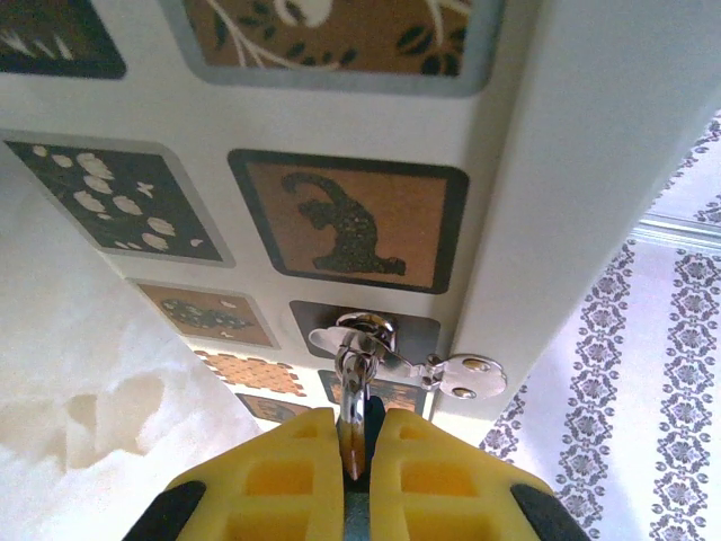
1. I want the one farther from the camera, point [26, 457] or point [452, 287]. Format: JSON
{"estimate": "point [26, 457]"}
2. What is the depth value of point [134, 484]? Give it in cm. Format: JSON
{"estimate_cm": 14.4}
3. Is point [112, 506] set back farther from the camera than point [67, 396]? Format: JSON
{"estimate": true}
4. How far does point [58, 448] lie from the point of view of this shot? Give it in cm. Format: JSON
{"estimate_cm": 11.0}
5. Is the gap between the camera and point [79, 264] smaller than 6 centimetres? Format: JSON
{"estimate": false}
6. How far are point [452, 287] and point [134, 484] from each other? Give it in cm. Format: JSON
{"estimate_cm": 13.6}
